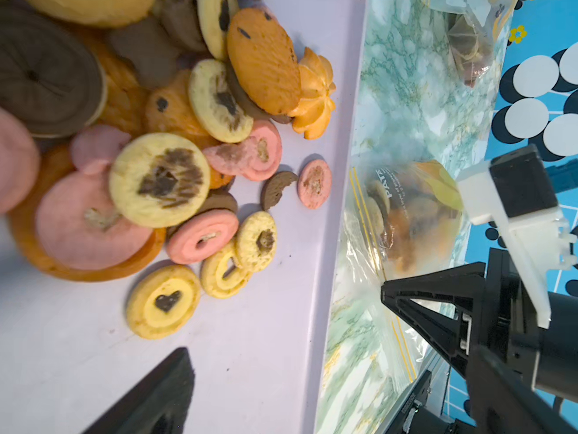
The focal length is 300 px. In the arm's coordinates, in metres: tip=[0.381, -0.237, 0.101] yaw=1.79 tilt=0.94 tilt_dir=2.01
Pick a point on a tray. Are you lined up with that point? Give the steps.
Tray: pixel (13, 355)
Spot straight below the gripper: (191, 279)
Offset right in the picture: about -0.058 m
Offset up in the picture: about 0.000 m
Picture right, in the arm's axes = (cos(yaw), sin(yaw)) = (cos(1.79), sin(1.79)) = (-0.217, 0.976)
Picture up, in the arm's axes = (-sin(yaw), cos(yaw)) = (-0.976, -0.217)
Move = offset right * picture right + offset up * picture up = -0.058 * (-0.217, 0.976) + 0.000 * (-0.976, -0.217) = (0.013, -0.057) m
Goal = tip + move = (0.381, -0.237) + (0.013, -0.057) = (0.394, -0.294) m
Distance to move = sqrt(0.013^2 + (-0.057)^2) = 0.058 m
Lined up (within 0.02 m)? 0.058 >= 0.02, so no
